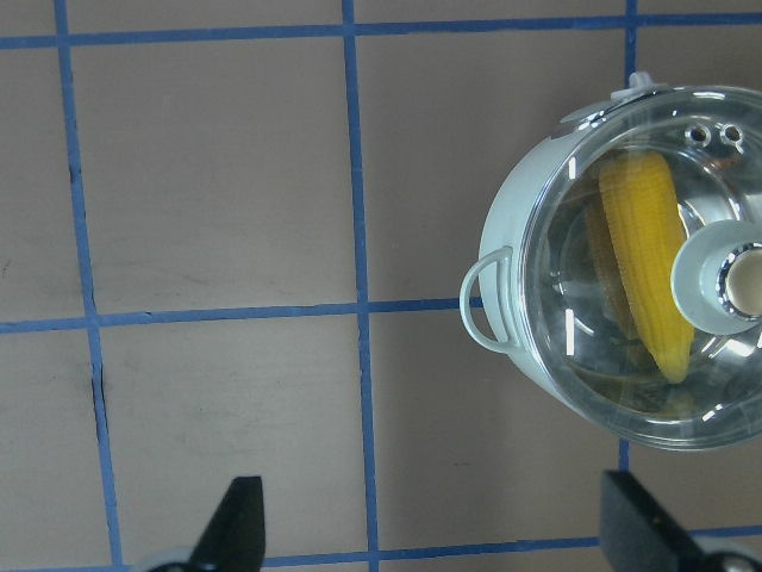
Query: can u tell if the lid is left or right of gripper
Result: Right.
Query: can u tell if the corn near <636, 184> is left or right of gripper
Result: Right.
Query: how much further forward from the jaw tips to the lid
Report lengths in mm.
Result: Approx. 250 millimetres.
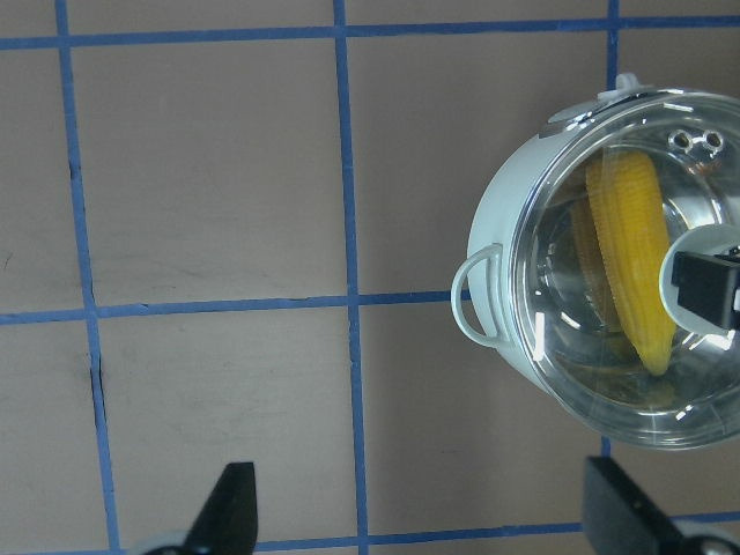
Query: can u tell if the lid is left or right of gripper
Result: Right.
Query: can u tell if the corn near <626, 201> is left or right of gripper
Result: Right.
Query: how much further forward from the jaw tips to the lid
Report lengths in mm.
Result: Approx. 254 millimetres.
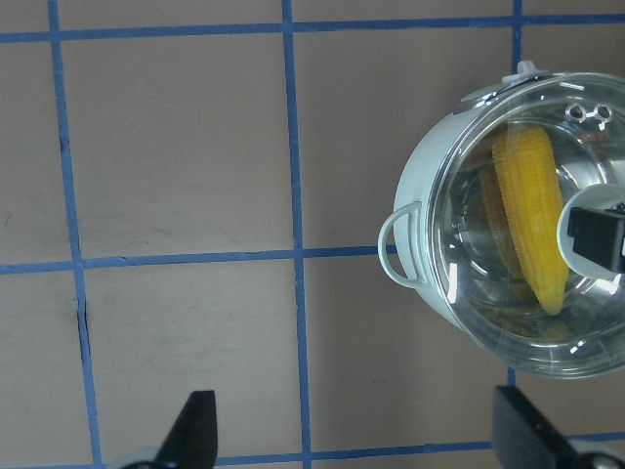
Query: can u tell if the lid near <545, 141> is left or right of gripper
Result: Right.
Query: can u tell if the corn near <521, 150> is left or right of gripper
Result: Right.
Query: how much further forward from the jaw tips to the lid
Report lengths in mm.
Result: Approx. 252 millimetres.
